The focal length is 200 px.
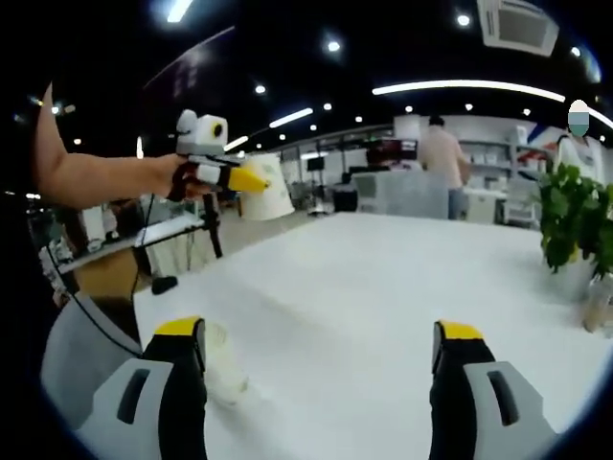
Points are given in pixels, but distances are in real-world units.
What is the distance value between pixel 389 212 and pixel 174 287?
1096 millimetres

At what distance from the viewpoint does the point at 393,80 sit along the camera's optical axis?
2.85 meters

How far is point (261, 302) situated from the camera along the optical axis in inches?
16.20

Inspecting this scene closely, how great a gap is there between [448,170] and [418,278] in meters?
1.95

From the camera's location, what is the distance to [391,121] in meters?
4.71

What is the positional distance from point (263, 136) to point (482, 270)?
6399mm

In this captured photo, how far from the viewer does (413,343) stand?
25.2 centimetres

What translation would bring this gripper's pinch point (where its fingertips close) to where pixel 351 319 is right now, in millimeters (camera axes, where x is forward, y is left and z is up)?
(208, -51, -98)

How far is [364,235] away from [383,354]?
587 mm

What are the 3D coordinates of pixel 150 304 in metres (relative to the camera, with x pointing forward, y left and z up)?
(0.382, 0.440, -0.189)

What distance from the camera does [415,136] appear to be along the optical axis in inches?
165.51

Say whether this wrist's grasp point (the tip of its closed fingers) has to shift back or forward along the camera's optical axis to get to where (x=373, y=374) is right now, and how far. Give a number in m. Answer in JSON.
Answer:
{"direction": "forward", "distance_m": 0.087}

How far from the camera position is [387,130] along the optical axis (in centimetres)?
493.3

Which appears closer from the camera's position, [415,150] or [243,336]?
[243,336]

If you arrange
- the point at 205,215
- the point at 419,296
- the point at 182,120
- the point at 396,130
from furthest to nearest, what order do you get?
the point at 396,130
the point at 205,215
the point at 419,296
the point at 182,120

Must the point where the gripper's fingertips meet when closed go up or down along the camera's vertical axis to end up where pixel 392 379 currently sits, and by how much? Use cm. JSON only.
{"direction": "down", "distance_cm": 13.3}

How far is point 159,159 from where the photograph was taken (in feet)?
0.78

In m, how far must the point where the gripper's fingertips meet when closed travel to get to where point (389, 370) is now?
0.18

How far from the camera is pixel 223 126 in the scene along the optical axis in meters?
0.26

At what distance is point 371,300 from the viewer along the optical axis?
385 mm

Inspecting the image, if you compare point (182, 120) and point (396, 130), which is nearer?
point (182, 120)

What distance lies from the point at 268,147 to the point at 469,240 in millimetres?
6415

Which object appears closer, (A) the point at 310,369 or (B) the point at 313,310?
(A) the point at 310,369

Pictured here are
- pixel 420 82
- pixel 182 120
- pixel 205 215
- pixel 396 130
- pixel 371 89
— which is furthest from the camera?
pixel 396 130

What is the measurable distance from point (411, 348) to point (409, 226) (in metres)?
0.71

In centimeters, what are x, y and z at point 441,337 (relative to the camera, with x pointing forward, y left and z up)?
(7.5, -6.1, -5.1)

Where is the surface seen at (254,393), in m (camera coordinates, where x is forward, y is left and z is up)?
(0.194, 0.080, -0.208)
